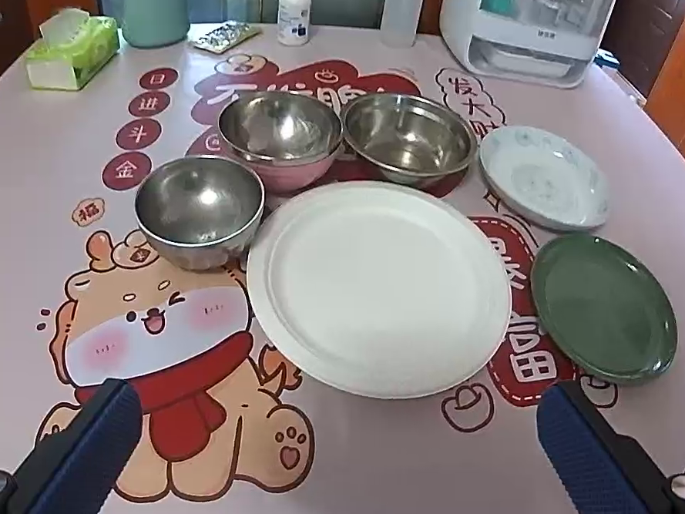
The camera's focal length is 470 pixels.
(1) If the picture were rotated 90 degrees to the right, would the pill bottle at (293, 13) sit above or below the squeeze bottle at (401, 5)?
Solution: Above
(2) Which direction, right or left from the camera's perspective, does the green canister travel if someone pushes it directly toward the squeeze bottle at (401, 5)?
Solution: Right
(3) When passing the green canister over to the pill bottle at (293, 13), does the object travel rightward in the photo?
Solution: Yes
(4) Which half of the photo could you skip when looking for the tissue pack, left or right?
Solution: Right
